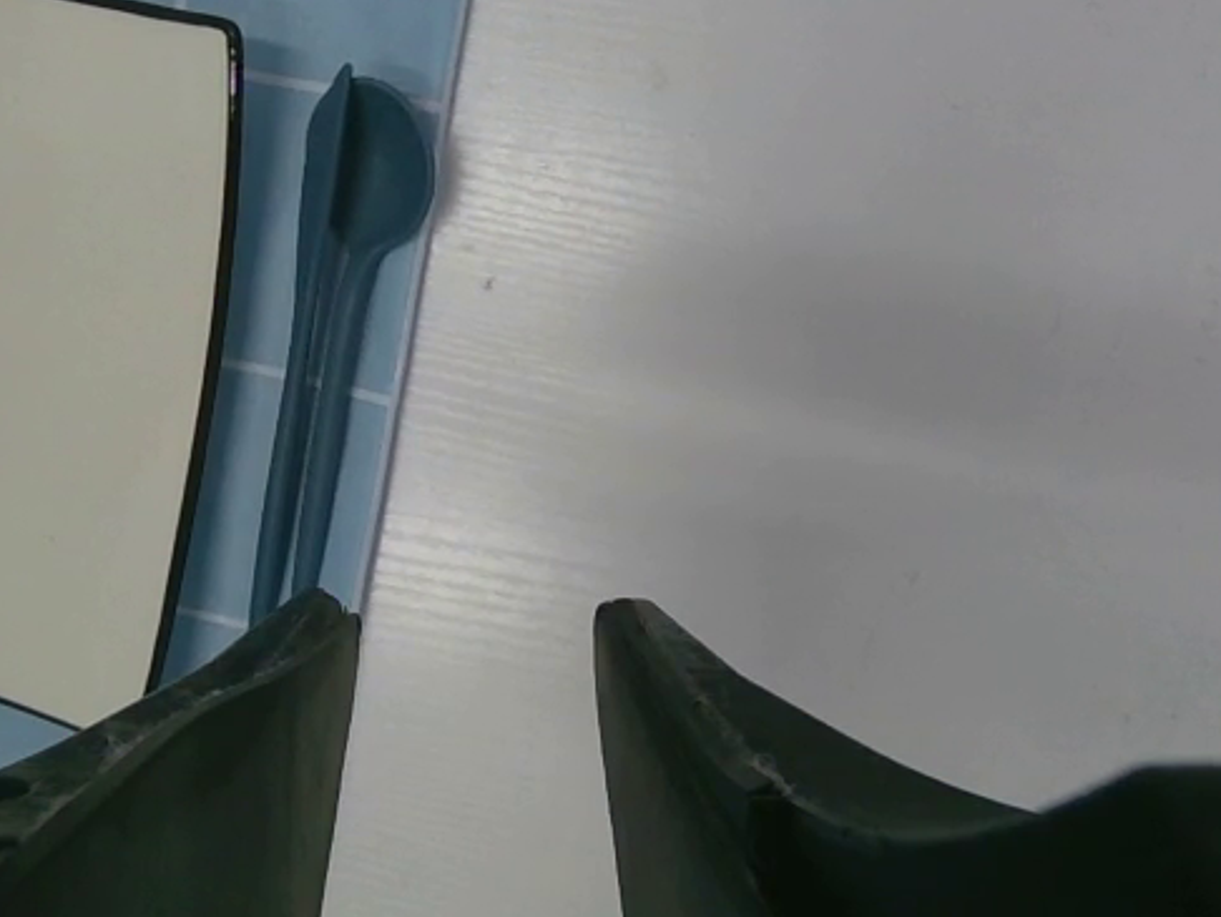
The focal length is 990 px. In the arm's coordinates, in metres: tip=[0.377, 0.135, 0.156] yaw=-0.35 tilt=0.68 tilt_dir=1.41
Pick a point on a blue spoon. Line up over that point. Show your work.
Blue spoon: at (385, 179)
Going straight down, the gripper lands at: (555, 452)
Error right in the picture: about -0.046 m
Error up in the picture: about 0.076 m
Picture right, in the arm's axes = (cos(yaw), sin(yaw)) = (cos(-0.35), sin(-0.35)) = (0.939, -0.343)
Picture up, in the arm's axes = (-sin(yaw), cos(yaw)) = (0.343, 0.939)
Move = error right * picture right + error up * picture up = -0.046 * (0.939, -0.343) + 0.076 * (0.343, 0.939) = (-0.017, 0.087) m
Target = tip + move = (0.377, 0.135) + (-0.017, 0.087) = (0.360, 0.222) m
Length of the move = sqrt((-0.017)^2 + 0.087^2) = 0.089 m
Lined up before the move (within 0.02 m)? 0.089 >= 0.02, so no
